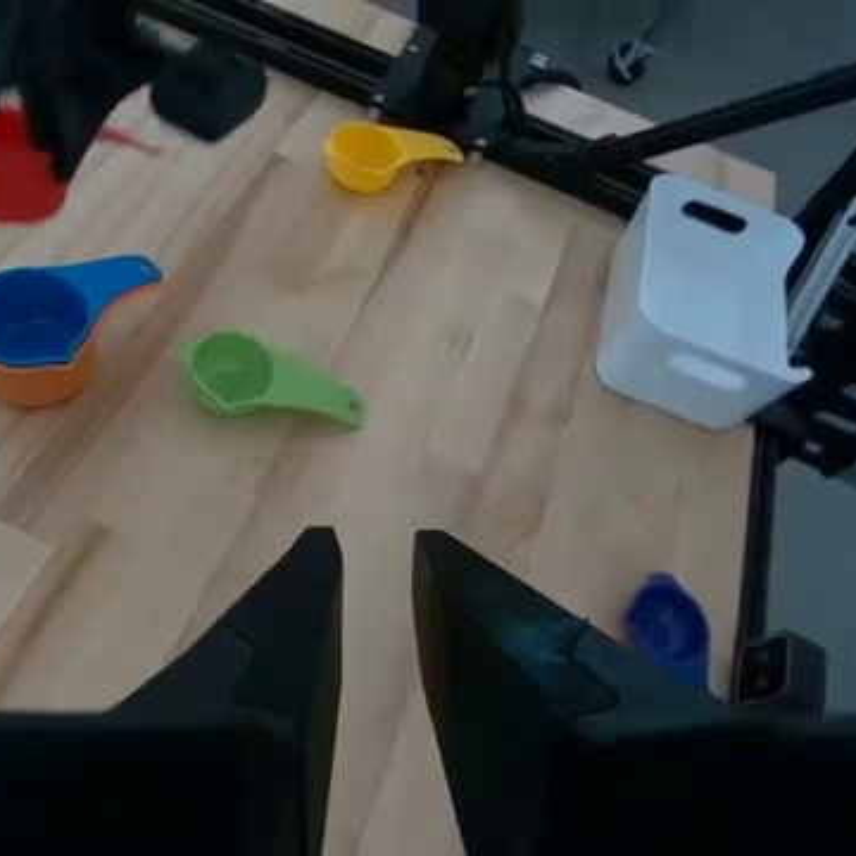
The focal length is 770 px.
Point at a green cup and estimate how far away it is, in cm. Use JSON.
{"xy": [246, 376], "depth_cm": 54.0}
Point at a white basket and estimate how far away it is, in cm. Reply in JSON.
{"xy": [695, 312], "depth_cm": 60.0}
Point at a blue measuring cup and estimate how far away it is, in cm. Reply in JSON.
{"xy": [34, 310], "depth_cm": 51.6}
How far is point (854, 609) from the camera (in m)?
1.635
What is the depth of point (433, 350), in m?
0.611
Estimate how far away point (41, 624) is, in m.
0.445
